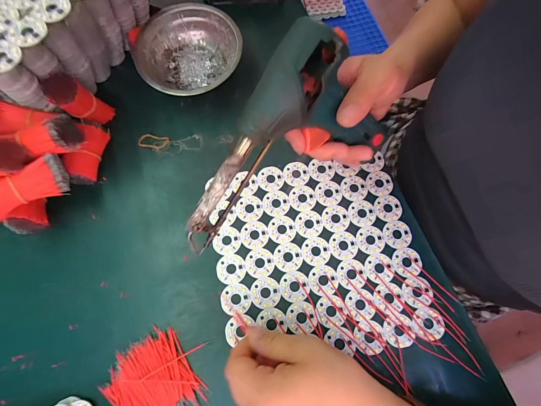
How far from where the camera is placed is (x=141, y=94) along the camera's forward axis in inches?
14.74

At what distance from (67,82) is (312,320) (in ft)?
1.141

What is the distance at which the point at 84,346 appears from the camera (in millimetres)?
265

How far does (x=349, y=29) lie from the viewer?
3.295 feet

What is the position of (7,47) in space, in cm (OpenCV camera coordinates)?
(-21.7, -12.8, 22.5)

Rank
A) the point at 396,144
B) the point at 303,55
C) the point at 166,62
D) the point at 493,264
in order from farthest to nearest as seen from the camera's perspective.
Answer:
the point at 396,144 > the point at 166,62 > the point at 493,264 > the point at 303,55

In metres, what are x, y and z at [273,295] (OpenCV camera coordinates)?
(0.003, 0.095, 0.280)

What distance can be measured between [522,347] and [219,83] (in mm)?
1167

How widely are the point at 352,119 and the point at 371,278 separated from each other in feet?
0.556

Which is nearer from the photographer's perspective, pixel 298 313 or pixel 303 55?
pixel 303 55

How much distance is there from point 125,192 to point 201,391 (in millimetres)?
225

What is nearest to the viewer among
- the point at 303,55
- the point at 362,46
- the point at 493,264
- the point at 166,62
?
the point at 303,55

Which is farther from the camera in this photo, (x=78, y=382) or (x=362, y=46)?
(x=362, y=46)

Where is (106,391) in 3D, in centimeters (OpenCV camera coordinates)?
(-15.1, 17.3, 25.1)

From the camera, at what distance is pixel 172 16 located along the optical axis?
345mm

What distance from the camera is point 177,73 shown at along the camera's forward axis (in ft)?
1.183

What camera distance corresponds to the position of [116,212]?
309mm

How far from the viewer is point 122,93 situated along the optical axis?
0.368 meters

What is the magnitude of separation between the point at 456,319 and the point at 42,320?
415 millimetres

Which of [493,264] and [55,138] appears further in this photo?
[55,138]

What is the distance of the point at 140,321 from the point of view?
0.272 m

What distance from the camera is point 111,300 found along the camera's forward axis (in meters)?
0.278

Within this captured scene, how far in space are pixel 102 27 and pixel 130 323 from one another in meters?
0.335
